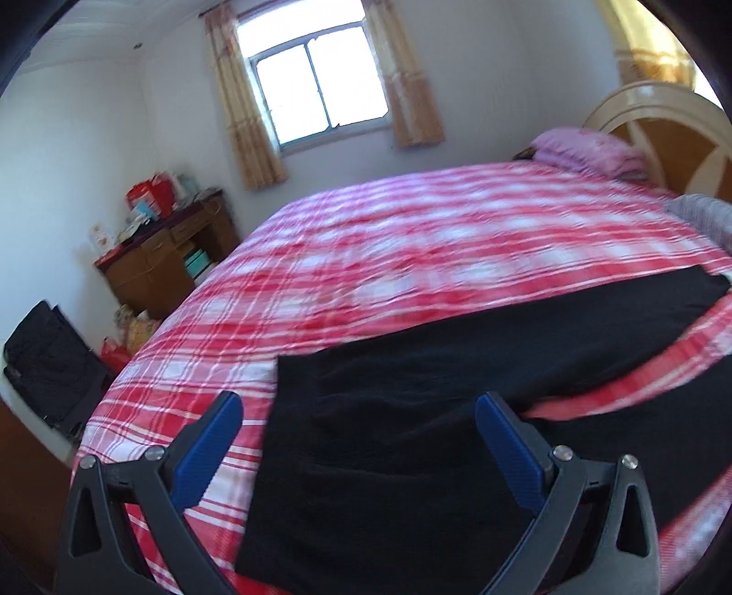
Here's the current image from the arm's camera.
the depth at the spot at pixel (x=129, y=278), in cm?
approximately 126.7 cm

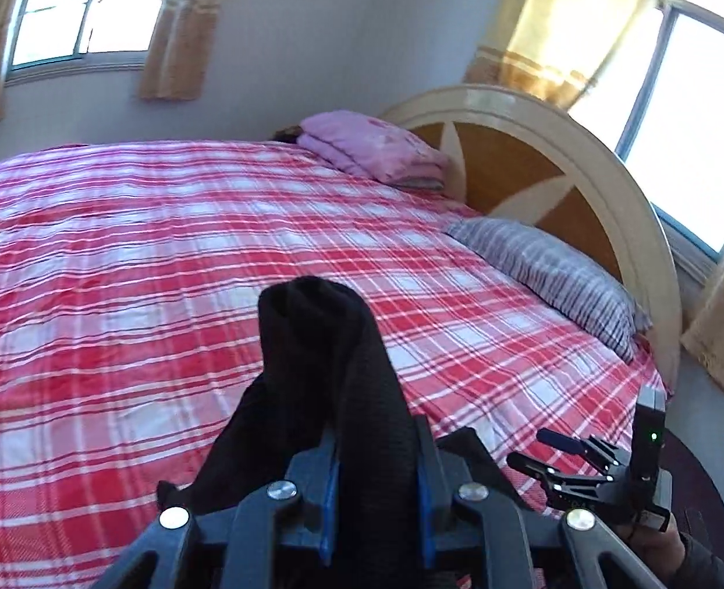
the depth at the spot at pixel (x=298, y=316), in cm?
approximately 13.3 cm

